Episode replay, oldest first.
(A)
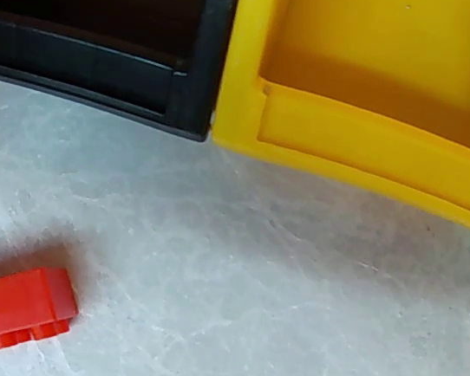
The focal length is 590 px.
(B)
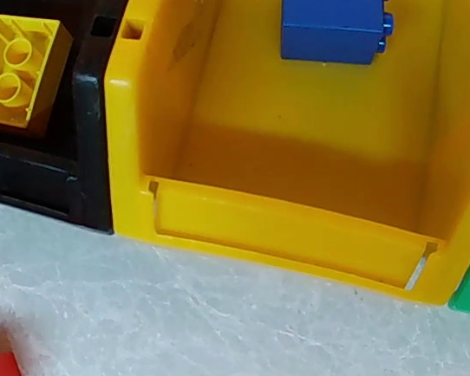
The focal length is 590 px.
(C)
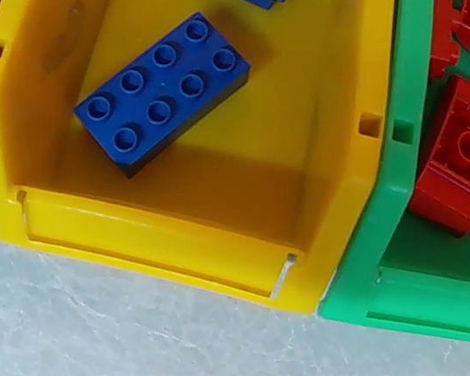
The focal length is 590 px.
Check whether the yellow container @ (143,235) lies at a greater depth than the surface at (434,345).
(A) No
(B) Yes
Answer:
(A)
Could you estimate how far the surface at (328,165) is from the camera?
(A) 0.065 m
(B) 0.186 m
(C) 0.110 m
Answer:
(B)
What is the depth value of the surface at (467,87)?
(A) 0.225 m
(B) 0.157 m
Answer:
(A)
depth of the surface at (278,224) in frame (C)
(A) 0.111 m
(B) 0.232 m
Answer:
(B)
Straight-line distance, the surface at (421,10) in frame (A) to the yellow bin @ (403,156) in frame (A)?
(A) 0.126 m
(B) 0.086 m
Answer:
(B)
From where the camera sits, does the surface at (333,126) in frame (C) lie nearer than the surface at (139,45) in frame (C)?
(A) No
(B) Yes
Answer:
(B)
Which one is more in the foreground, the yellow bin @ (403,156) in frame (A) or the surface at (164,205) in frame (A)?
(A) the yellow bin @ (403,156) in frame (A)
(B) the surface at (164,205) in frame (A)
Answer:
(A)
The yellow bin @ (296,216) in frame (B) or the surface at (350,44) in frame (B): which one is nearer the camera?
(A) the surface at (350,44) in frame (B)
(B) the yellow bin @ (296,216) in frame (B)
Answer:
(B)
